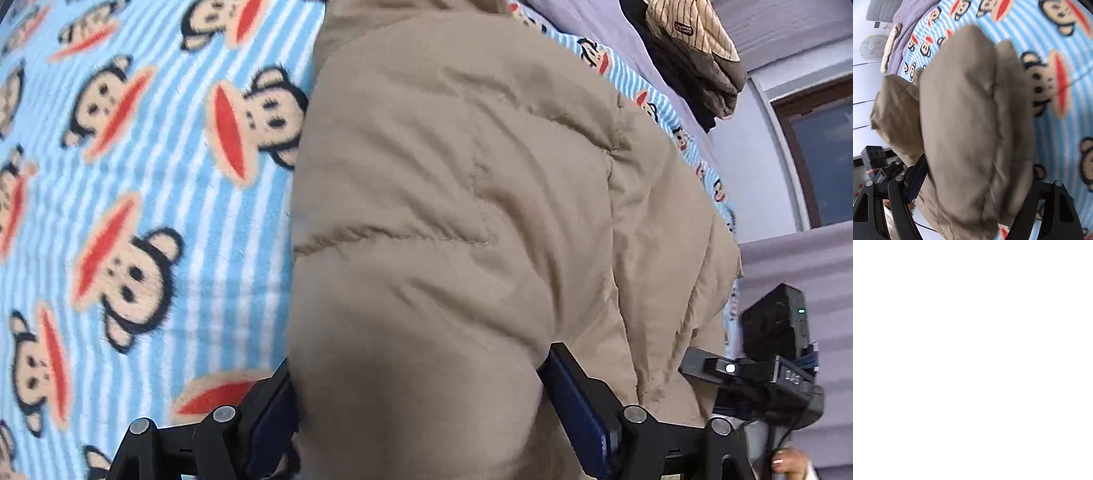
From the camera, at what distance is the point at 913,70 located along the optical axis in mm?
347

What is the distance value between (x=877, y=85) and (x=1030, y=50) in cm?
204.1

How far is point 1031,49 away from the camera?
101 mm

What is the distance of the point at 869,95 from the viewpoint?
3.868 feet

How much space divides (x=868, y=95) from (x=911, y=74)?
158.8 centimetres

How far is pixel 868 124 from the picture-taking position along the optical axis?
1.137 meters

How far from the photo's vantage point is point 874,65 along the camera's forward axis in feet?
4.080

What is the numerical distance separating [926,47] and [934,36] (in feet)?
0.153

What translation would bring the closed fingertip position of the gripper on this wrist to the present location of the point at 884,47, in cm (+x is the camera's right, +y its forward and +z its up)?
(-140.5, 103.4, 128.9)

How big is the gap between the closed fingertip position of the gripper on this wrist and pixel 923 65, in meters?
0.313

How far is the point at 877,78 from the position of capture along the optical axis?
4.217ft

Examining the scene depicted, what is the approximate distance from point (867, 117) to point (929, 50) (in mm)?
1655

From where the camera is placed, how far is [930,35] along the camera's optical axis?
25.1 cm

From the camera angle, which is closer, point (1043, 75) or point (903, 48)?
point (1043, 75)

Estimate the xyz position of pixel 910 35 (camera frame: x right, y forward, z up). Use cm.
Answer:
(-29.2, 38.4, 42.8)

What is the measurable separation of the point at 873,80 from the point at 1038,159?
2.131 meters

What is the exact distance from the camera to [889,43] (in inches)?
18.93

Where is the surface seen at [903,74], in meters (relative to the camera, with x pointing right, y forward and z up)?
(-0.329, 0.450, 0.227)

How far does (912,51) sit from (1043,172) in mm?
514

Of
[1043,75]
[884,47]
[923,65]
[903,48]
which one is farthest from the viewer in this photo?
[884,47]

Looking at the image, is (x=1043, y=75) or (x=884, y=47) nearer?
(x=1043, y=75)

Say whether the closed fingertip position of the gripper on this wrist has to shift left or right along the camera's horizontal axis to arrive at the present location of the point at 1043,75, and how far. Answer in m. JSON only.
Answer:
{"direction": "right", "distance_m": 0.082}

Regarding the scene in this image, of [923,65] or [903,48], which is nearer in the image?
[923,65]

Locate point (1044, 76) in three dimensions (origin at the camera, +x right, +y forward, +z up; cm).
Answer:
(7.3, 9.3, 4.4)

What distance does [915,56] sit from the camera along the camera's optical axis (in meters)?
0.326

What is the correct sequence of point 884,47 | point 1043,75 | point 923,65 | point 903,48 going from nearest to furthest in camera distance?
point 1043,75, point 923,65, point 903,48, point 884,47
